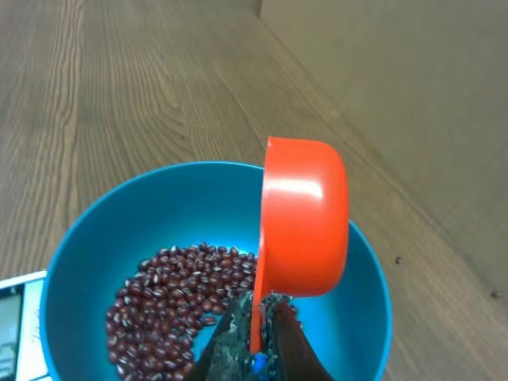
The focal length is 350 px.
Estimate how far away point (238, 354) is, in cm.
6.2
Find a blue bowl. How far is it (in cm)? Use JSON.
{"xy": [188, 204], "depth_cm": 23.7}
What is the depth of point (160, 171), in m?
0.21
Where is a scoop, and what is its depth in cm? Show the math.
Location: (304, 202)
Edges: (259, 244), (346, 252)
Span in pixels = sqrt((346 - 259)^2 + (252 - 244)^2) = 87 px
True span ≈ 2.9 cm
Depth = focal length * true span / span in pixels = 350 * 2.9 / 87 = 11.7 cm
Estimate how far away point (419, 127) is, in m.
0.41
